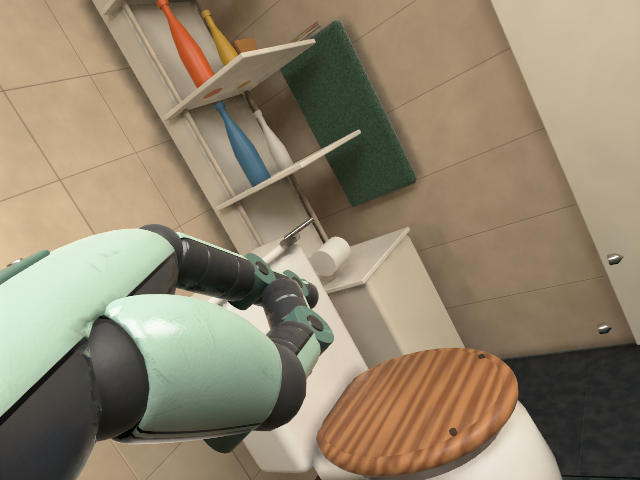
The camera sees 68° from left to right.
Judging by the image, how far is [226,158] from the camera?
5.930 ft

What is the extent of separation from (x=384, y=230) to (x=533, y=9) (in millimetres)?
1033

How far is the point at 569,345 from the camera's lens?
195.9 cm

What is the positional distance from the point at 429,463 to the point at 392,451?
88 mm

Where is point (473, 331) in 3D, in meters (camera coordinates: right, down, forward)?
(0.694, 0.413, 2.158)

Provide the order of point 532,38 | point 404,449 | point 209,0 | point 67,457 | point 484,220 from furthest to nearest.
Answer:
point 209,0
point 484,220
point 532,38
point 404,449
point 67,457

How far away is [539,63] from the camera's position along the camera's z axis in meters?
1.50

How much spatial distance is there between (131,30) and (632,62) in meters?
1.60

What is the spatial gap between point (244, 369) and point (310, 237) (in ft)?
6.44

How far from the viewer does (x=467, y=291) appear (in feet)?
6.84

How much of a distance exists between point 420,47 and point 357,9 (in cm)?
28.6

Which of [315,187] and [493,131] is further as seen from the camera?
[315,187]

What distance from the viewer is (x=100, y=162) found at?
62.77 inches

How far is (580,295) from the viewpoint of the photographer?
6.064 feet

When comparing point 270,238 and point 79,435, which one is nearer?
point 79,435

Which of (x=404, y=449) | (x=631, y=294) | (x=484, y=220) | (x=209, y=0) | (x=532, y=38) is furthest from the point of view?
(x=209, y=0)

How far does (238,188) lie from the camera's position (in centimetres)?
181.1

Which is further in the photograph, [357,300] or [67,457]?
[357,300]

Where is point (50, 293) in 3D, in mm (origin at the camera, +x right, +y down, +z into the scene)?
(-41, 8, 72)

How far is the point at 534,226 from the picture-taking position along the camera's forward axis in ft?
5.98

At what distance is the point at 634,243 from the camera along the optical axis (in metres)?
1.59

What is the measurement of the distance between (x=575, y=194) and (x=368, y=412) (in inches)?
40.36

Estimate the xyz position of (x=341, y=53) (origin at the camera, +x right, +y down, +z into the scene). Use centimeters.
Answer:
(8.2, -71.4, 183.0)
